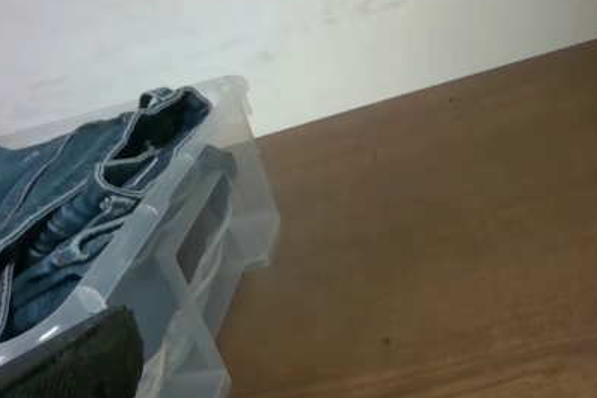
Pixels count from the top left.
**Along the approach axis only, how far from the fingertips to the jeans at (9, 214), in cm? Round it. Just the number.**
20

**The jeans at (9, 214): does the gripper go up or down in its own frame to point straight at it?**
down

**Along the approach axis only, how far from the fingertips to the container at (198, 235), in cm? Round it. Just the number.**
20

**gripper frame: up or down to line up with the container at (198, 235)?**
down

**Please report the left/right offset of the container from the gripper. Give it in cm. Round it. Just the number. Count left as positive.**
12

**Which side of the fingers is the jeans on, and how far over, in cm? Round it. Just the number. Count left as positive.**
24

